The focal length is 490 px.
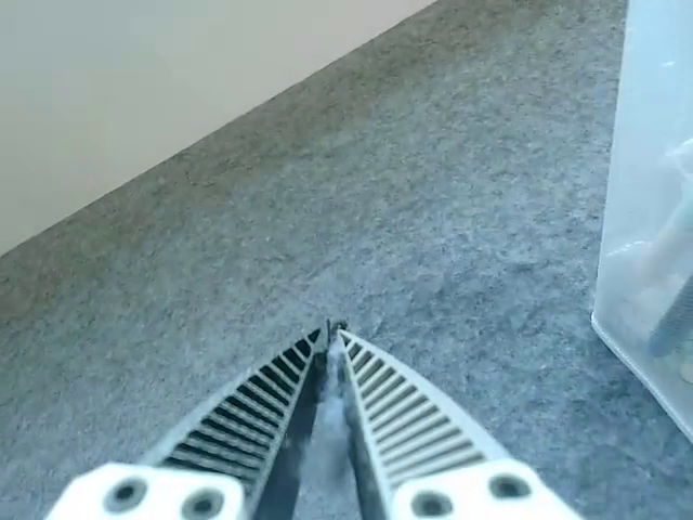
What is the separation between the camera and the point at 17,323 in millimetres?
422

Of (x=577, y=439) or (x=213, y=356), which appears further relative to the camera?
(x=213, y=356)

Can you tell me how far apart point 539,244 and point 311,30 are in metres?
0.32

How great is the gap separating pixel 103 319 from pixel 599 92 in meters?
0.41

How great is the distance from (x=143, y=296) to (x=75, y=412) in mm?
94

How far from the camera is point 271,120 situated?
473 mm

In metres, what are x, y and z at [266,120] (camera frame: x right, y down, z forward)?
(-0.080, -0.135, 0.476)

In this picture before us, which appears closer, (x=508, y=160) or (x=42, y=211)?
(x=508, y=160)

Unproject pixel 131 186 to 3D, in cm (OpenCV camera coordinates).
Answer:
(-21.7, -7.3, 48.9)

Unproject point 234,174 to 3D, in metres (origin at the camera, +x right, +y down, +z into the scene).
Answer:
(-0.103, -0.076, 0.441)

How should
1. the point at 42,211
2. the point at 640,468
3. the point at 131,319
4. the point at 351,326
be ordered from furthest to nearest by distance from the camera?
1. the point at 42,211
2. the point at 131,319
3. the point at 351,326
4. the point at 640,468

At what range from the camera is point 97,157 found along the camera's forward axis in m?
0.47

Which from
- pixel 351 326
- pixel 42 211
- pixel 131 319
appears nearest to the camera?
pixel 351 326

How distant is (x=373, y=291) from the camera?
12.30 inches

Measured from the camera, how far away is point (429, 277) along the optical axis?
304 millimetres

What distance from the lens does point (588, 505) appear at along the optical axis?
0.21m

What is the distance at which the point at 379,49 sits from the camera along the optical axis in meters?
0.48

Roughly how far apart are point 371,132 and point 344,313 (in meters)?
0.17

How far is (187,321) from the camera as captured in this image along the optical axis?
35.5 centimetres

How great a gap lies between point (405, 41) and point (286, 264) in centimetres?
26.3

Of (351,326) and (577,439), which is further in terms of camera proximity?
(351,326)

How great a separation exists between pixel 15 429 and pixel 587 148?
44.2 cm

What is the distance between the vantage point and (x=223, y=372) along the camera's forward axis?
31.7cm
